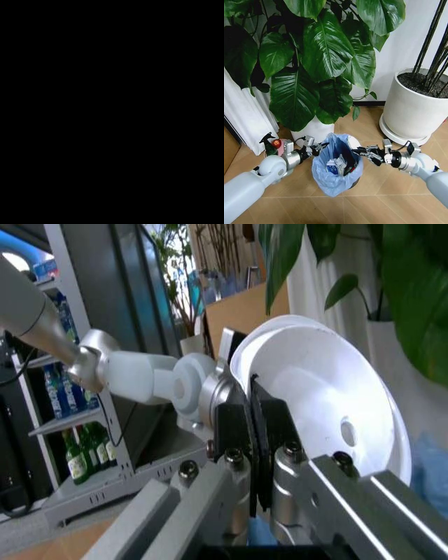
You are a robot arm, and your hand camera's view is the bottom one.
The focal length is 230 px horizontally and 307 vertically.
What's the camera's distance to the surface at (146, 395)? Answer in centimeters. about 45.9 cm
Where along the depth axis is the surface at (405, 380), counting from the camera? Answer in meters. about 0.365 m
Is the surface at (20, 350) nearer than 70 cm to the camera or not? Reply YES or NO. NO
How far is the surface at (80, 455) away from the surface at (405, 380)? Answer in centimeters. about 141.6 cm
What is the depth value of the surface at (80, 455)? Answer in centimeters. about 123.8 cm
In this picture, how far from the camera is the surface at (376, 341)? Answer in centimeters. about 42.0 cm
